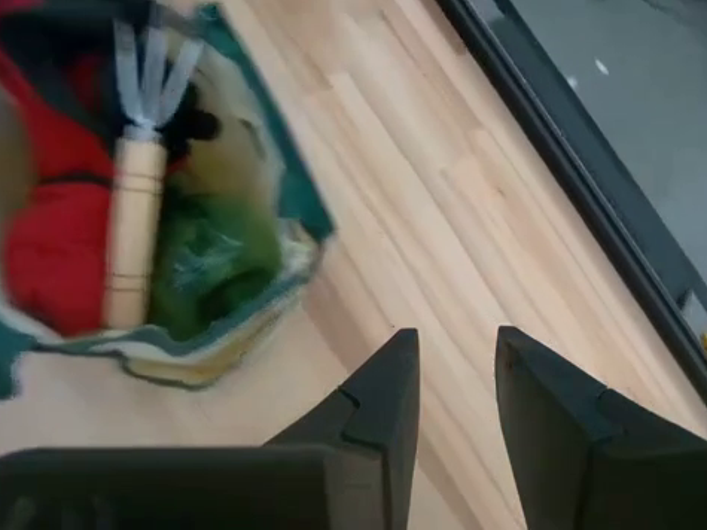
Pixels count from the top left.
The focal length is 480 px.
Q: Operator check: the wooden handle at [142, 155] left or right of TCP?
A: To grasp the wooden handle at [142, 155], the jaws have to slide left.
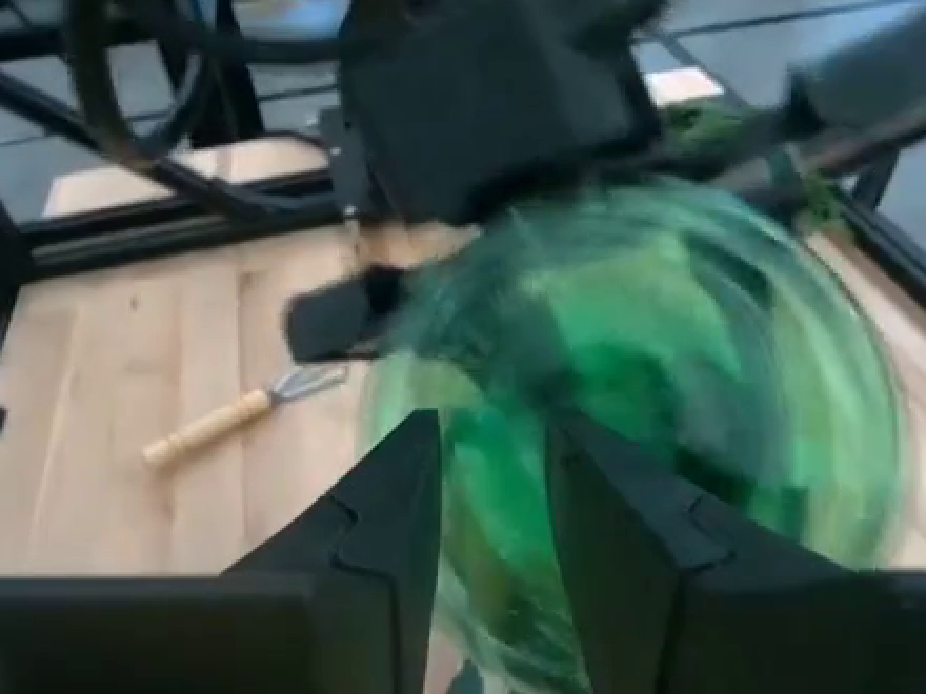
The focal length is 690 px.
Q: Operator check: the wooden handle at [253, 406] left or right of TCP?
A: To grasp the wooden handle at [253, 406], the jaws have to slide left.
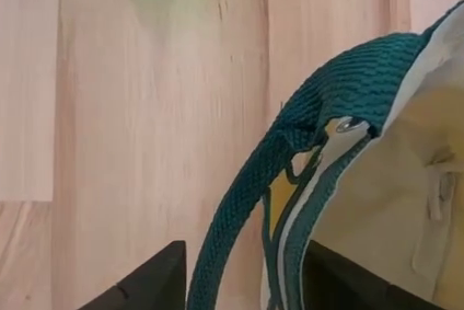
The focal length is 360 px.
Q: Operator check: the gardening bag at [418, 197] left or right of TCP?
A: To grasp the gardening bag at [418, 197], the jaws have to slide right.
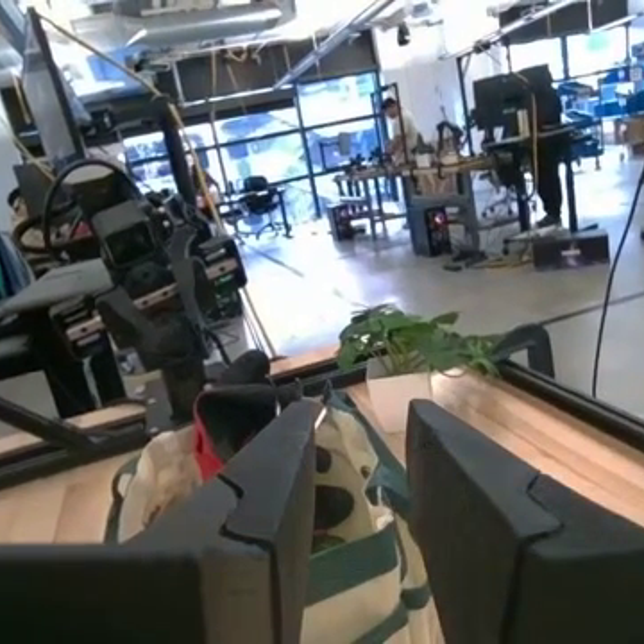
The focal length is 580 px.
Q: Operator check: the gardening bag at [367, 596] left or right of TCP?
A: To grasp the gardening bag at [367, 596], the jaws have to slide right.
